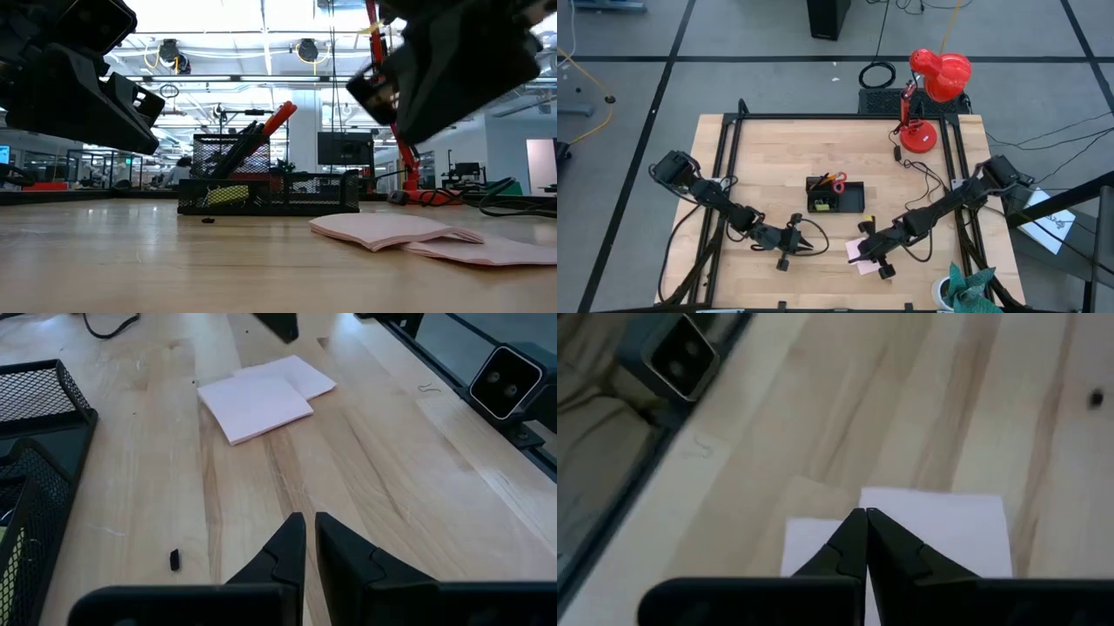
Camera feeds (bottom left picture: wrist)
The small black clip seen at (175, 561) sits 15.9 cm from the camera.
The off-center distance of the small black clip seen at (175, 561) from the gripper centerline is 7.0 cm to the left.
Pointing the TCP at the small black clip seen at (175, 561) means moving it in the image down.
